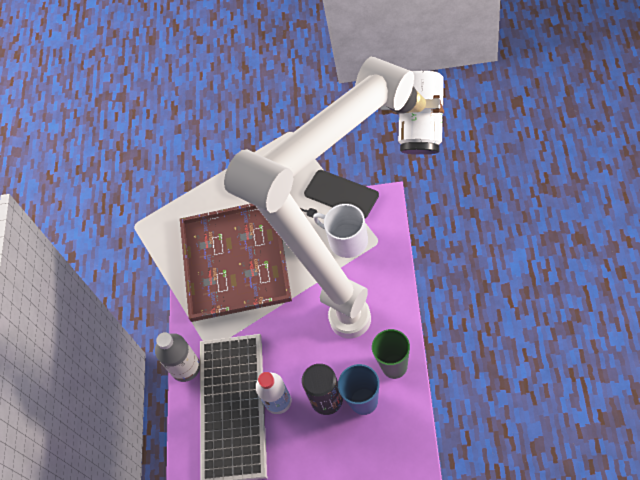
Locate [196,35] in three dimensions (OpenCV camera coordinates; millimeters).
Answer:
(-476, -788, 3422)

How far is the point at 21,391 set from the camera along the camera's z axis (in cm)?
190.2

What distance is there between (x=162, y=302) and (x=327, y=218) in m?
1.143

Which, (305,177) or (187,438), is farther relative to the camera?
(305,177)

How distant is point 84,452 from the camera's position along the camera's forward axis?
220.7 cm

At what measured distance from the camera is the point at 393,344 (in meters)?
1.766

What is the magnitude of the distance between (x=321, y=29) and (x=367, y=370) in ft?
6.388

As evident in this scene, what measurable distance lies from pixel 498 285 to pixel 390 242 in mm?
911

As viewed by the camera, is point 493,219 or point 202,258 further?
point 493,219

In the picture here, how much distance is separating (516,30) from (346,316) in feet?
5.966

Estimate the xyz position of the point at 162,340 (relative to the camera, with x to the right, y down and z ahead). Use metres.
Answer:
(-0.307, 0.196, 1.730)

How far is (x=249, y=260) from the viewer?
6.428 feet

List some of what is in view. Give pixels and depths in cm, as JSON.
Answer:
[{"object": "jar", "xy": [424, 122], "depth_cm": 166.1}, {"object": "can", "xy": [322, 389], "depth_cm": 166.7}]

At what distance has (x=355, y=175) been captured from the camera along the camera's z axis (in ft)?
9.879

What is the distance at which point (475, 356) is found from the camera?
8.673 feet

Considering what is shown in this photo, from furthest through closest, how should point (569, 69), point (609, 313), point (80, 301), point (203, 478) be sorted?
point (569, 69) > point (609, 313) > point (80, 301) > point (203, 478)

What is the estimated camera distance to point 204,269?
1.965 metres

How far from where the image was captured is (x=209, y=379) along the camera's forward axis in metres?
1.823
